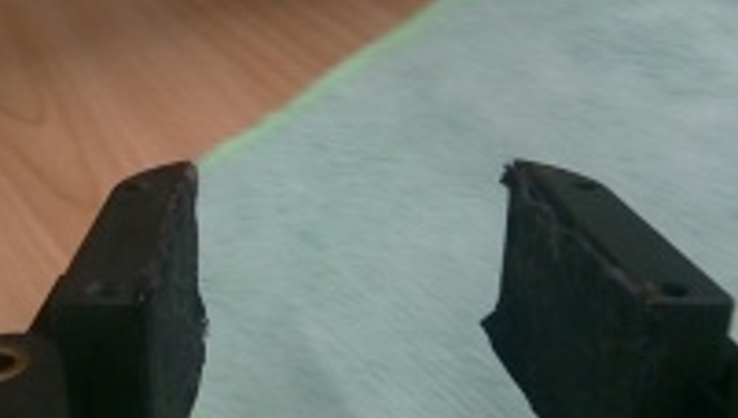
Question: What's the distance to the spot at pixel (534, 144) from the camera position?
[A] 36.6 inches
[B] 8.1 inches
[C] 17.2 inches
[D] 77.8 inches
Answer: [B] 8.1 inches

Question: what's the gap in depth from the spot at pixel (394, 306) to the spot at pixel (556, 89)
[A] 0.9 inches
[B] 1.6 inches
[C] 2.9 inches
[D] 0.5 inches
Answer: [B] 1.6 inches

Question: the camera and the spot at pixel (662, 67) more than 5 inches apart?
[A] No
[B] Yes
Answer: [B] Yes

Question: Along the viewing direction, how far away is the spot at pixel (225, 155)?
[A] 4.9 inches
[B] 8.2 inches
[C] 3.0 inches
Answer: [B] 8.2 inches

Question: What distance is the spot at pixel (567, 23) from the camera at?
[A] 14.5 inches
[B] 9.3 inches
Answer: [B] 9.3 inches

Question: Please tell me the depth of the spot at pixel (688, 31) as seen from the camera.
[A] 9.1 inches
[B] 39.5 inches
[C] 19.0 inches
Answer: [A] 9.1 inches

